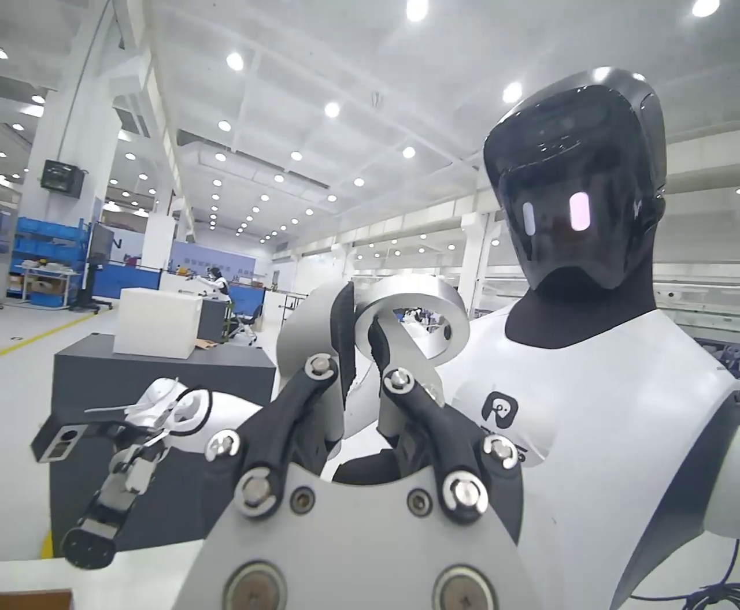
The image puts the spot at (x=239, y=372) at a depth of 1.1 m.
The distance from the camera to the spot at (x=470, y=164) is 5.0 m.
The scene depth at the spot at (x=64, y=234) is 4.4 m.
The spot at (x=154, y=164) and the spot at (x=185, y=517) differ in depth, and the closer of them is the spot at (x=185, y=517).
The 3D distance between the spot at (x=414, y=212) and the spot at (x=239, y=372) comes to 6.8 m.
